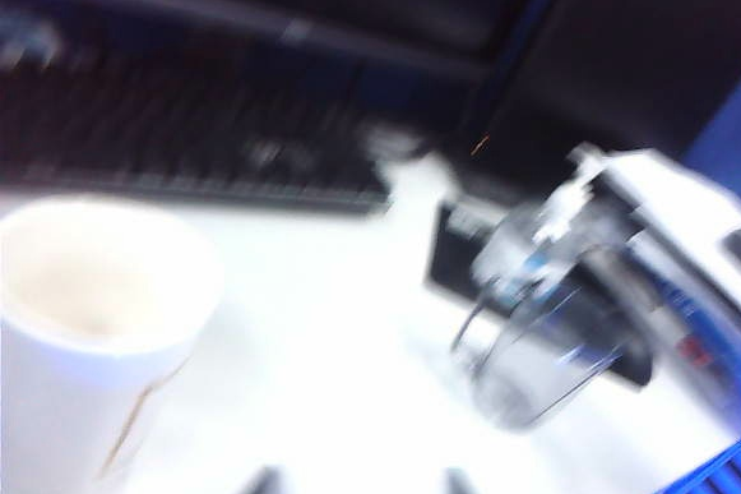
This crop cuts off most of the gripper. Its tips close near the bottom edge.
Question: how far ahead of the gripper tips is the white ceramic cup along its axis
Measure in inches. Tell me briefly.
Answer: Approximately 3.5 in.

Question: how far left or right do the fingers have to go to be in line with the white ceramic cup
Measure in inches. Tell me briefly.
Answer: Close to 4.1 in to the left.

